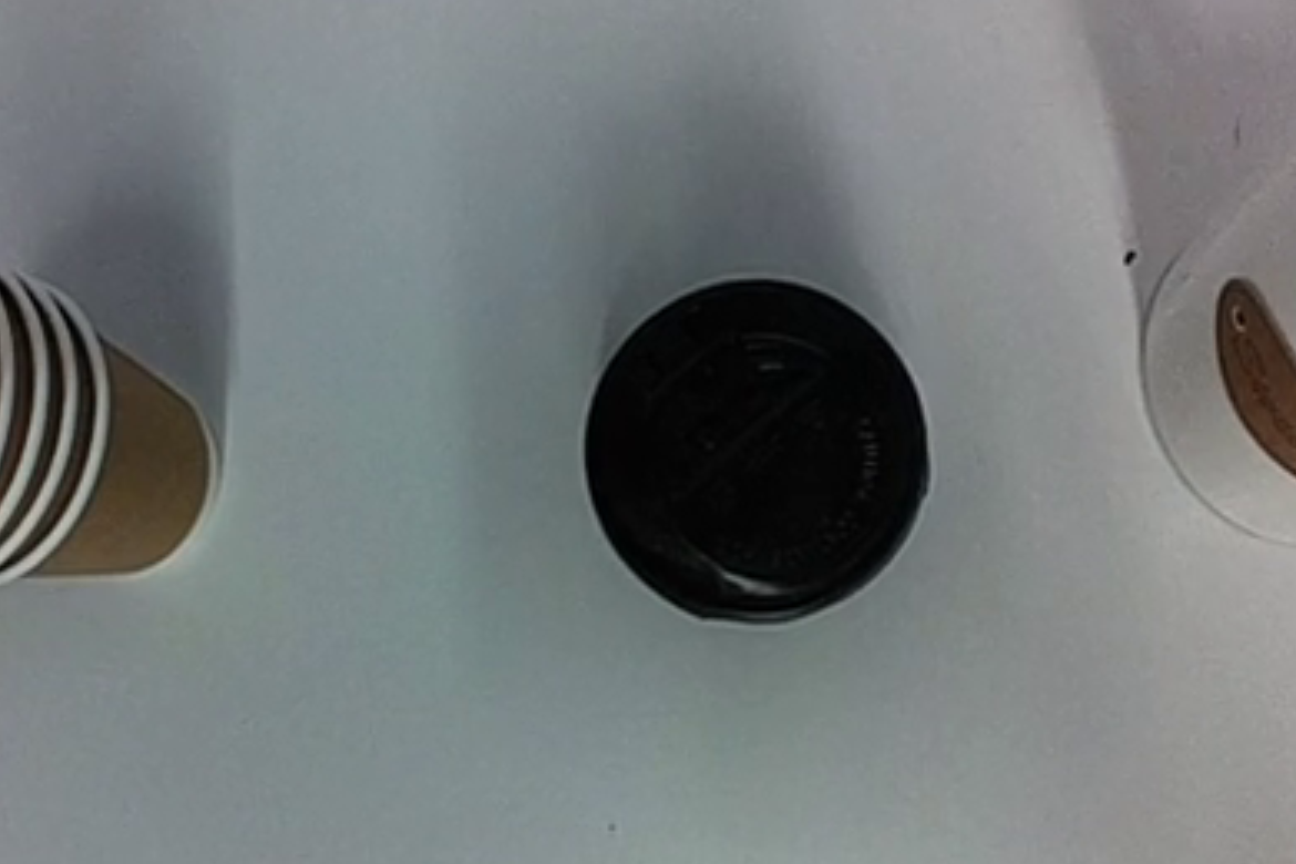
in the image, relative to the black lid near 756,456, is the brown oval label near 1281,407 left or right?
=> right
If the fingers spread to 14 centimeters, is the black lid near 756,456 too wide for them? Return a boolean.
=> false
